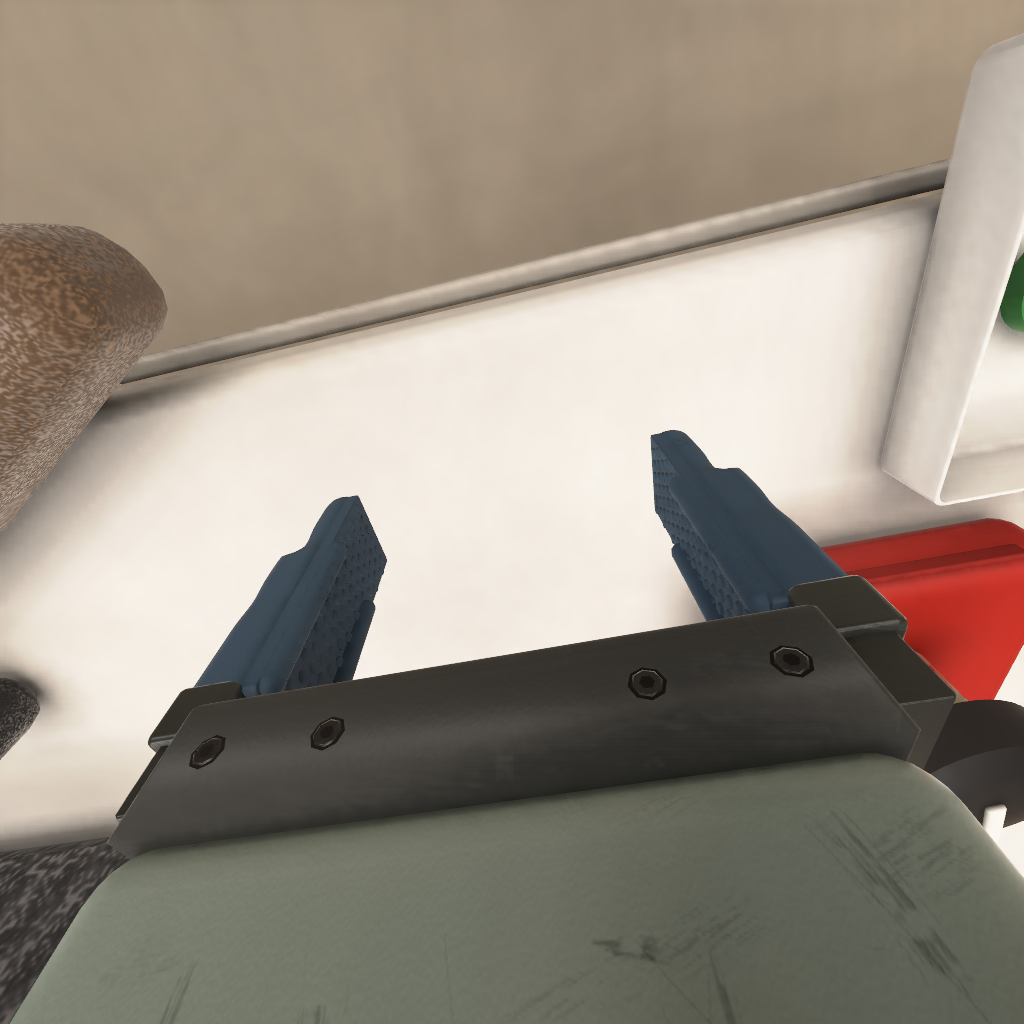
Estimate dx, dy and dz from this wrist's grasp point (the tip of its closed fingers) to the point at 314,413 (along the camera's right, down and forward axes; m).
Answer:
(-0.125, -0.059, 0.140)

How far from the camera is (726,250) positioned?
0.264m

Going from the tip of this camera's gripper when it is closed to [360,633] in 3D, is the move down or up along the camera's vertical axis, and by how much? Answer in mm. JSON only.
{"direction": "down", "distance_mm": 37}

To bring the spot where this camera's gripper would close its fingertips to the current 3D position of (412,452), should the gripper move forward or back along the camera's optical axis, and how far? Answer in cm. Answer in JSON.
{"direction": "forward", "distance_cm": 15.5}

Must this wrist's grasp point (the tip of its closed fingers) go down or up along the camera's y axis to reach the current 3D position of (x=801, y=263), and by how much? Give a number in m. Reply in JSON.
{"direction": "up", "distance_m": 0.134}

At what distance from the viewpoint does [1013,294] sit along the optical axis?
0.255 meters

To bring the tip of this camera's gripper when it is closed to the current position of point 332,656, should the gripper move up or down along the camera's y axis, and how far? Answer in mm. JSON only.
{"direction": "down", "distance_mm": 40}

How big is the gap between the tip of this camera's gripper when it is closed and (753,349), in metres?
0.215

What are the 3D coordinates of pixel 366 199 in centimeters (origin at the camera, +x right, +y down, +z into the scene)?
(-30.3, -65.2, 95.9)

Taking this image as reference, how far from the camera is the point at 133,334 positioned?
0.741 ft

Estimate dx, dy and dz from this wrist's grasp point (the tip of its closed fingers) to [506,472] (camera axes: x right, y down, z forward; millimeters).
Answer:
(-3, -24, 165)

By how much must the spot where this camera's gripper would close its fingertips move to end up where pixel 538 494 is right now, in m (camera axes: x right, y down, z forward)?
(0.020, -0.009, 0.174)

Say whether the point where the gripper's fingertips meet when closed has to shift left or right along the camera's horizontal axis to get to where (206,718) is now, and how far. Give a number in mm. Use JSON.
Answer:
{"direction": "left", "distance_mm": 45}

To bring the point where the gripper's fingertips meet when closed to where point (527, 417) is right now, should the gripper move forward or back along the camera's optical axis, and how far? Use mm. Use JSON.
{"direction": "forward", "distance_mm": 144}

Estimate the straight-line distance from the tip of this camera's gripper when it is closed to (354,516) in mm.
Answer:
50

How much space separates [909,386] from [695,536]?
0.887 ft

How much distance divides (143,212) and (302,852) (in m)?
1.355

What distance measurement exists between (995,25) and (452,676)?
1496mm

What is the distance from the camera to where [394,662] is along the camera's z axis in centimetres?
41.6

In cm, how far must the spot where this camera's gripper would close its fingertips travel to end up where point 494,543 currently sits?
19.8
